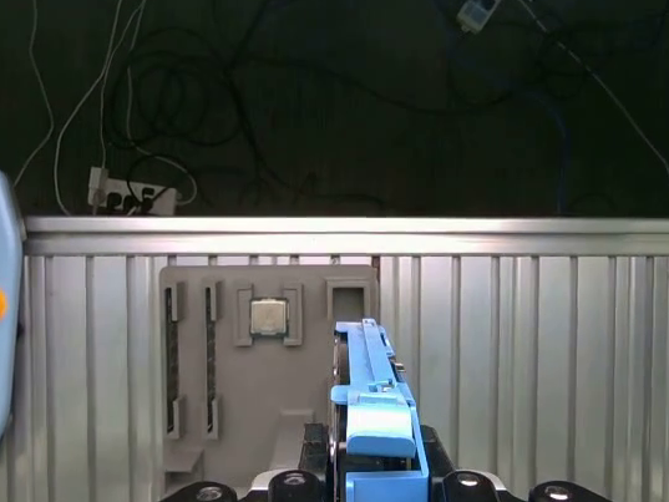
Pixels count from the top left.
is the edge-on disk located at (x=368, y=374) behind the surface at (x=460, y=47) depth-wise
No.
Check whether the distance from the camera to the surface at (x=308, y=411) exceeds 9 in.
Yes.
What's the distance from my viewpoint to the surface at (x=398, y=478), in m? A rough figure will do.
Around 0.12 m.
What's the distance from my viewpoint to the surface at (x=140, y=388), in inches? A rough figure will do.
19 in, roughly.
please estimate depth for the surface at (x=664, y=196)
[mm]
The surface at (x=664, y=196) sits about 1336 mm away.
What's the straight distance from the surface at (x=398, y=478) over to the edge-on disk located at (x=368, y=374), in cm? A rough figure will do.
About 5 cm apart.
